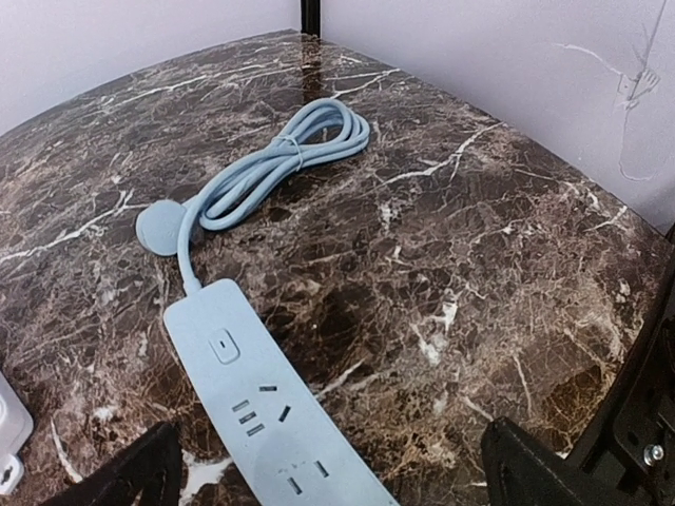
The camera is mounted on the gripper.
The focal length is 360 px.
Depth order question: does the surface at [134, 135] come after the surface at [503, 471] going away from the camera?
yes
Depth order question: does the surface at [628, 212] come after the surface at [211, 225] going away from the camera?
yes
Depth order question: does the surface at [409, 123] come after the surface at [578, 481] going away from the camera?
yes
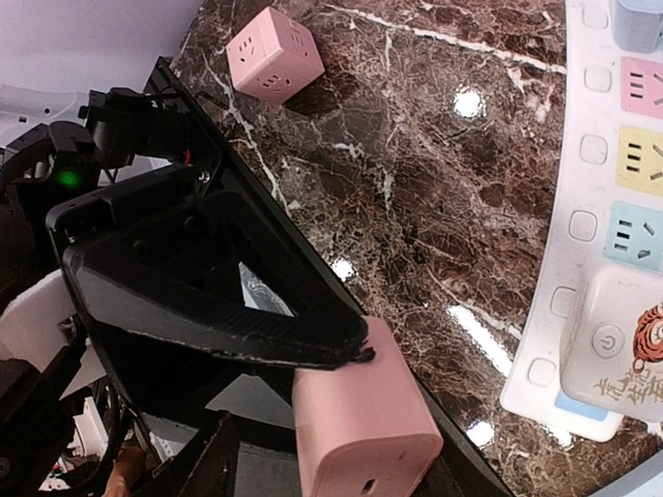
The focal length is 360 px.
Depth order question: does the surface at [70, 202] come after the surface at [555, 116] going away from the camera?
no
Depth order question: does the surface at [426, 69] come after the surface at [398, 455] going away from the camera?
yes
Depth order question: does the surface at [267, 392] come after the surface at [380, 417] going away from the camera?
yes
